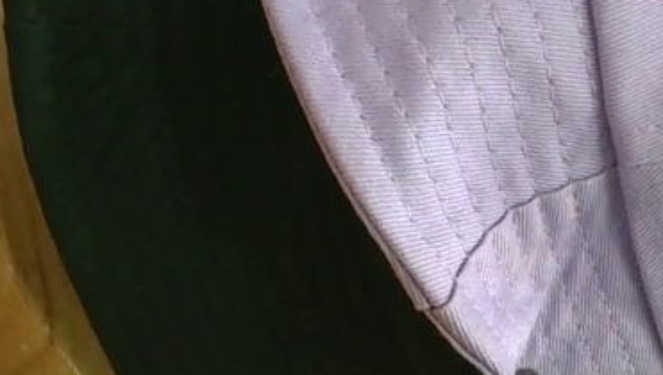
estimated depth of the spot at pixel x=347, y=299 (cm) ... 16.1
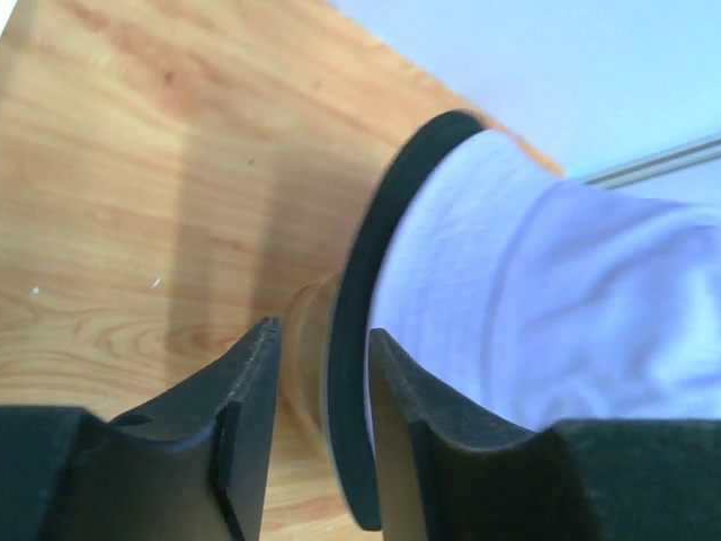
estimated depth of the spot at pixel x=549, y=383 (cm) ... 21.0
